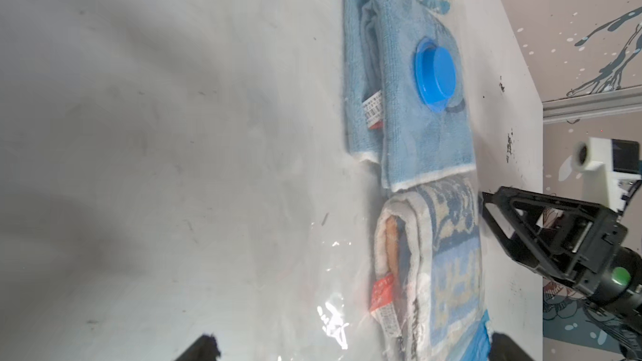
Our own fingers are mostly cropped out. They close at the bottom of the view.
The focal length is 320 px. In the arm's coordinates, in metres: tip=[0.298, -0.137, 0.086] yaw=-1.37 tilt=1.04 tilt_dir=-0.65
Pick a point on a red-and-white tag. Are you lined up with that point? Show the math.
Red-and-white tag: at (382, 314)
Where the gripper would land, going straight down: (221, 306)
Offset right in the picture ≈ 0.119 m
Offset up in the picture ≈ -0.028 m
Picture right, in the arm's axes = (cos(yaw), sin(yaw)) = (cos(-1.37), sin(-1.37)) = (0.199, -0.980)
Picture up, in the arm's axes = (-sin(yaw), cos(yaw)) = (0.980, 0.199)
Move = offset right * picture right + offset up * picture up = 0.119 * (0.199, -0.980) + (-0.028) * (0.980, 0.199) = (-0.004, -0.122) m
Target = tip + move = (0.298, -0.137) + (-0.004, -0.122) = (0.294, -0.259) m
Distance to move = sqrt((-0.004)^2 + (-0.122)^2) = 0.122 m
Lined up (within 0.02 m)? 0.122 >= 0.02, so no
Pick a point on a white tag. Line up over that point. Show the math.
White tag: at (373, 113)
Where the gripper would land, going straight down: (221, 306)
Offset right in the picture ≈ 0.095 m
Offset up in the picture ≈ 0.101 m
Picture right, in the arm's axes = (cos(yaw), sin(yaw)) = (cos(-1.37), sin(-1.37)) = (0.199, -0.980)
Picture up, in the arm's axes = (-sin(yaw), cos(yaw)) = (0.980, 0.199)
Move = offset right * picture right + offset up * picture up = 0.095 * (0.199, -0.980) + 0.101 * (0.980, 0.199) = (0.118, -0.073) m
Target = tip + move = (0.298, -0.137) + (0.118, -0.073) = (0.416, -0.210) m
Distance to move = sqrt(0.118^2 + (-0.073)^2) = 0.139 m
Lined up before moving (within 0.02 m)? 0.139 >= 0.02, so no
